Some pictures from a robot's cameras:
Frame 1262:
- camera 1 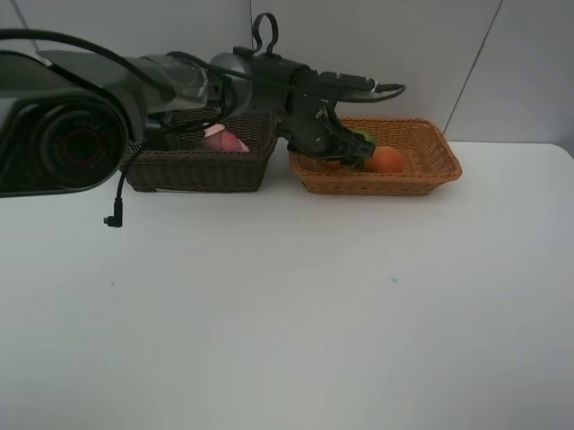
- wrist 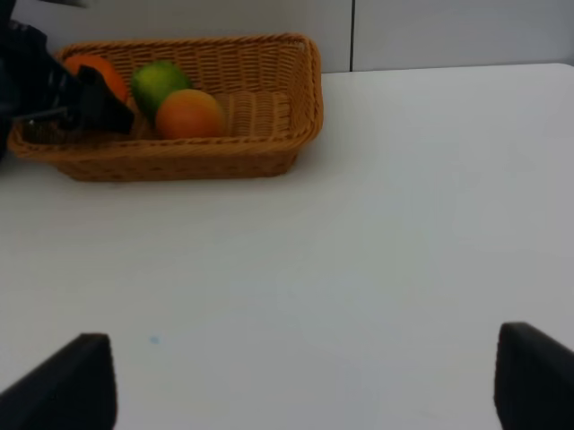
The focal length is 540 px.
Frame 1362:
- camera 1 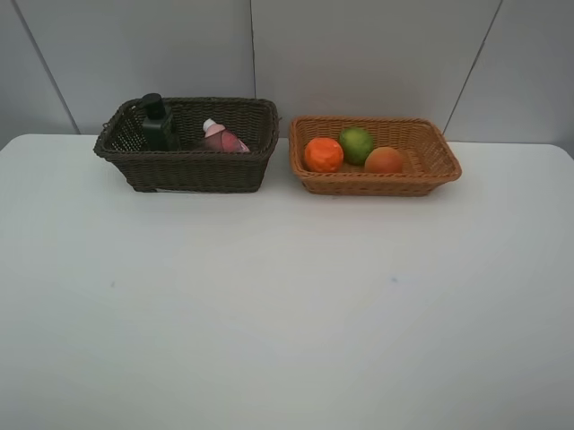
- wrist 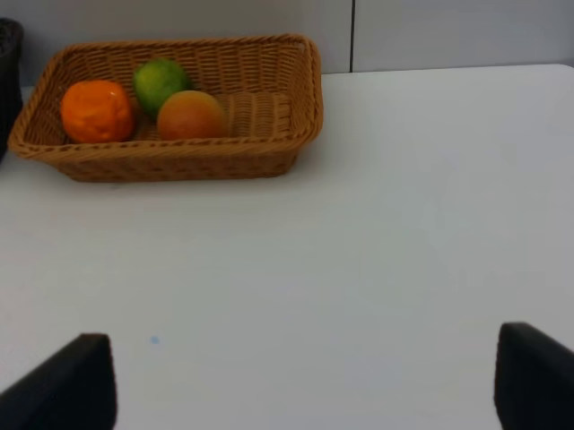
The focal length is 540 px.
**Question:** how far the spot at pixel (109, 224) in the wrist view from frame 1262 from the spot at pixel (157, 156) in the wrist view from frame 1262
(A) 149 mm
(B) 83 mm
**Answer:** (B) 83 mm

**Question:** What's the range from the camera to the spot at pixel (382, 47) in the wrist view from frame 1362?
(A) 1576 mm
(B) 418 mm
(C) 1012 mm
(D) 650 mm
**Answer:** (D) 650 mm

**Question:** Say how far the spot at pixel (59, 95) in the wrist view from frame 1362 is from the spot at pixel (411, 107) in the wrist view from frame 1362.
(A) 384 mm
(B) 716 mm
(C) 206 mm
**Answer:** (A) 384 mm

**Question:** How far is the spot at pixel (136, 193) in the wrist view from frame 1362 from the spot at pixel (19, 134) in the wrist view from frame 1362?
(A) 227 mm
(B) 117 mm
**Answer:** (B) 117 mm

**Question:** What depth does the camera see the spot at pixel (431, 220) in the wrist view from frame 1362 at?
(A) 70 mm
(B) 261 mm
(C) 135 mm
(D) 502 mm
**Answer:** (D) 502 mm

